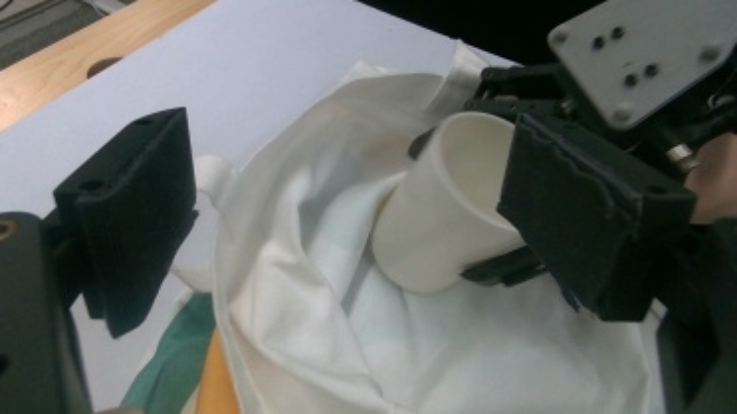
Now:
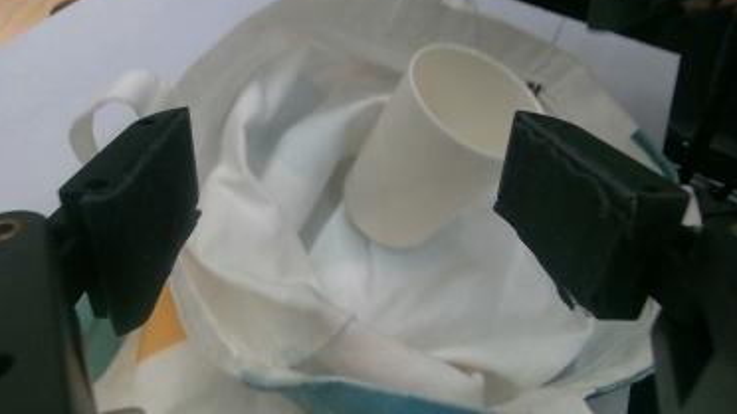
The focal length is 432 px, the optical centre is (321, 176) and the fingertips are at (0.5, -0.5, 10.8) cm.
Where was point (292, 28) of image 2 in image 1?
[345, 107]
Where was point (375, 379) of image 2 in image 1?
out of view
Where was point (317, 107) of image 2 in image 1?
[357, 180]
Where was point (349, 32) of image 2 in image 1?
[392, 111]
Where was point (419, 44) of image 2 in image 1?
[450, 113]
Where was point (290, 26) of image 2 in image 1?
[343, 106]
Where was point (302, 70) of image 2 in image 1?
[346, 145]
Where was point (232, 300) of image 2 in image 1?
[293, 394]
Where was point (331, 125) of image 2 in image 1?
[369, 198]
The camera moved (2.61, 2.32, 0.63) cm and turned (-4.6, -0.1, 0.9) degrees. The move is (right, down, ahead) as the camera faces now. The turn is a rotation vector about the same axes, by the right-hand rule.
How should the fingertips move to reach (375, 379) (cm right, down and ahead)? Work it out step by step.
Same point in image 1: out of view, so can't triangulate
Depth ~ 16.7 cm
Right of the camera = (x - centre x) * depth / focal length = (375 - 321) * 16.7 / 432 = 2.1 cm
Down from the camera = (y - centre y) * depth / focal length = (379 - 176) * 16.7 / 432 = 7.8 cm
Offset = (right, down, depth) - fingertips = (2.1, 7.8, 16.7) - (0.5, -0.5, 10.8) = (1.6, 8.3, 5.9) cm
Would the fingertips close on that exact spot? no
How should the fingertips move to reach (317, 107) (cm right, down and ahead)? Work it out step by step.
Same point in image 1: (357, 180)
Lens distortion: small
Corrected for the turn = (357, 180) rotated by (4.6, 0.1, -0.9) degrees = (358, 145)
Parallax in x = 358 - 317 = 41 px
Pixels from centre = 358 - 321 = 37 px
Depth = (focal length * move right - pixels from centre * move ahead) / parallax = (432 * 2.61 - 37 * 0.63) / 41 = (1127.52 - 23.31) / 41 = 1104.21 / 41 = 26.9 cm
Right of the camera = (x - centre x) * depth / focal length = (317 - 321) * 26.9 / 432 = -0.2 cm
Down from the camera = (y - centre y) * depth / focal length = (107 - 176) * 26.9 / 432 = -4.3 cm
Offset = (right, down, depth) - fingertips = (-0.2, -4.3, 26.9) - (0.5, -0.5, 10.8) = (-0.7, -3.8, 16.1) cm
Would the fingertips close on that exact spot? no
